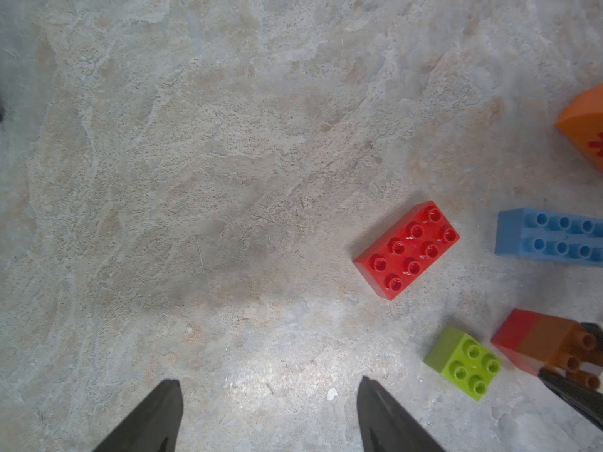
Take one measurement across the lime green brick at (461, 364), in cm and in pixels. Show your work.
True size ~ 3.0 cm
Edge pixels: (450, 380), (478, 343)
Apparent size = sqrt((478 - 450)**2 + (380 - 343)**2) = 46 px
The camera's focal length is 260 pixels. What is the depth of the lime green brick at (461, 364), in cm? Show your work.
Distance from the camera = focal length * true size / apparent size = 260 * 3.0 / 46 = 17.0 cm
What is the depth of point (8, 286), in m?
0.18
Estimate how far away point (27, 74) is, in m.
0.18
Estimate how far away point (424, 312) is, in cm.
19.0
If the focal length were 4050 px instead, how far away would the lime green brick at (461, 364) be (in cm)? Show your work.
Distance from the camera = focal length * true size / apparent size = 4050 * 3.0 / 46 = 264.1 cm
